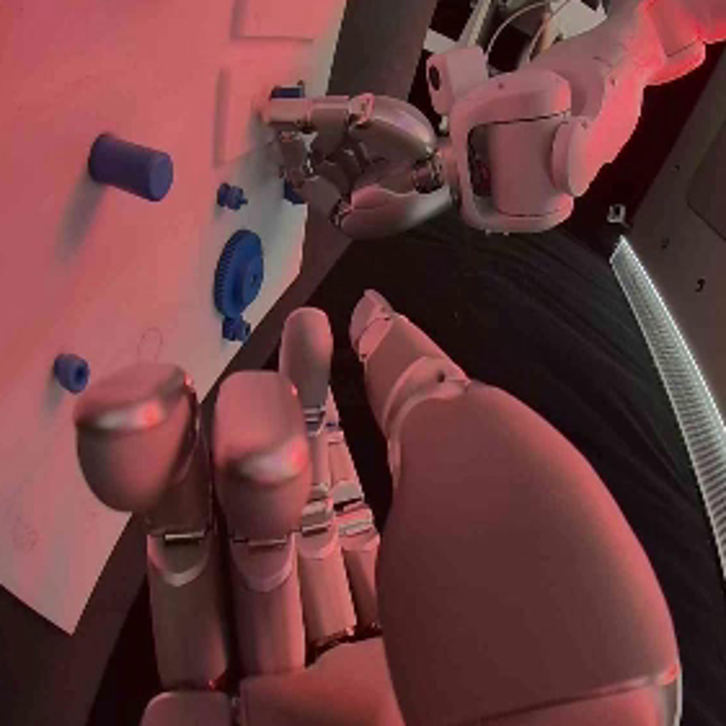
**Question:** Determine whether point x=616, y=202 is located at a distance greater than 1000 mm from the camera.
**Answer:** yes

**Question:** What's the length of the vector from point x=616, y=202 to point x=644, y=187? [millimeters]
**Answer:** It comes to 302 mm.

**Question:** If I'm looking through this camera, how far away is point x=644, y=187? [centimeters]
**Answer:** I'd say 238.8 cm.

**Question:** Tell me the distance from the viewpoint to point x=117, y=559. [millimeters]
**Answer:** Roughly 220 mm.

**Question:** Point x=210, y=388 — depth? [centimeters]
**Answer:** I'd say 31.7 cm.

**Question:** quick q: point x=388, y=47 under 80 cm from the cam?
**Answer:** yes

